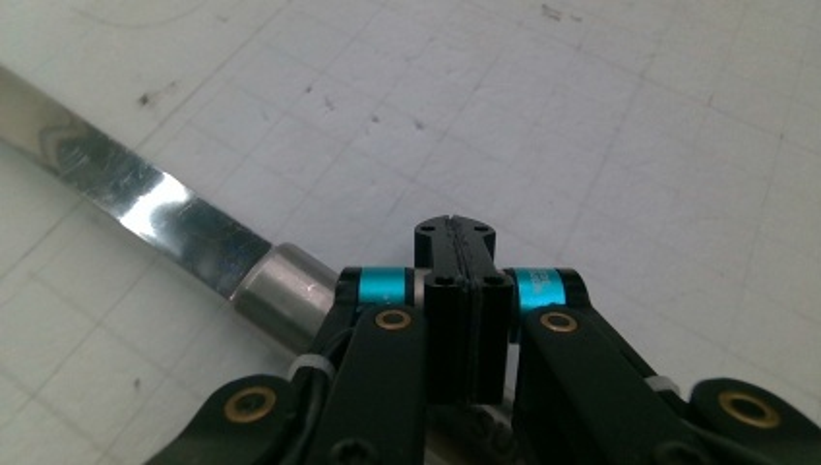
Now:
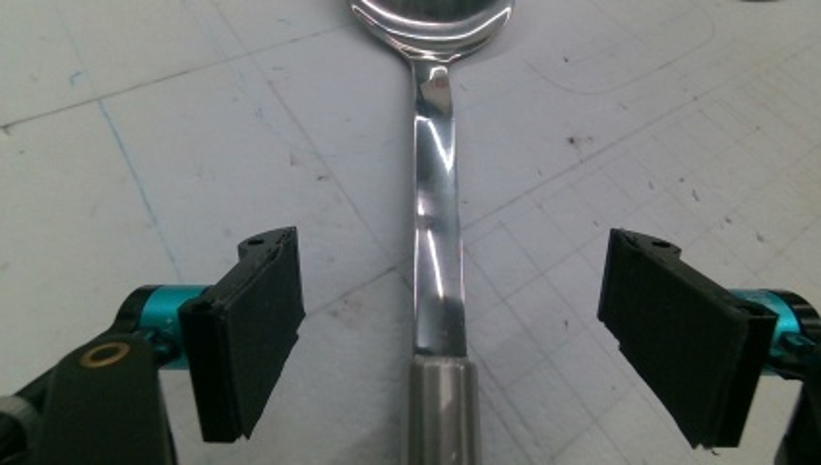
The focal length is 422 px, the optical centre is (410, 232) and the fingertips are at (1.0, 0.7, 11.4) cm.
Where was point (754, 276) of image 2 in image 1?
[411, 183]
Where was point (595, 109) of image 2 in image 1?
[180, 39]
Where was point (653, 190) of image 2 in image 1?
[268, 122]
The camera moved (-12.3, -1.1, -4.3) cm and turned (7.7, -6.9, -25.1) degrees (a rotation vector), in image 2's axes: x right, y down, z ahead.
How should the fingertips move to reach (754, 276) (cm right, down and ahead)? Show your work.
In image 1: (411, 183)
Lens distortion: small
Without the rotation = (411, 183) rotated by (-7.7, 6.9, 25.1) degrees = (469, 254)
Parallax in x = 469 - 754 = -285 px
Pixels from centre = 469 - 410 = 59 px
Depth = (focal length * move right - pixels from centre * move ahead) / parallax = (422 * (-12.3) - 59 * (-4.3)) / (-285) = (-5190.6 - (-253.7)) / (-285) = -4936.9 / (-285) = 17.3 cm
Right of the camera ≈ 14.3 cm
Down from the camera ≈ 1.8 cm
From the fingertips = (right, down, depth) - fingertips = (14.3, 1.8, 17.3) - (1.0, 0.7, 11.4) = (13.3, 1.1, 5.9) cm
Is that point where the fingertips would close? no
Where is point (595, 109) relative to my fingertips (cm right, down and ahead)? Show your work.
In image 1: (180, 39)
Lens distortion: small
Without the rotation = (180, 39) rotated by (-7.7, 6.9, 25.1) degrees = (332, 49)
Parallax in x = 332 - 595 = -263 px
Pixels from centre = 332 - 410 = -78 px
Depth = (focal length * move right - pixels from centre * move ahead) / parallax = (422 * (-12.3) - (-78) * (-4.3)) / (-263) = (-5190.6 - 335.4) / (-263) = -5526 / (-263) = 21.0 cm
Right of the camera = (x - centre x) * depth / focal length = (595 - 410) * 21.0 / 422 = 9.2 cm
Down from the camera = (y - centre y) * depth / focal length = (109 - 232) * 21.0 / 422 = -6.1 cm
From the fingertips = (right, down, depth) - fingertips = (9.2, -6.1, 21.0) - (1.0, 0.7, 11.4) = (8.2, -6.8, 9.6) cm
Is that point where the fingertips would close? no
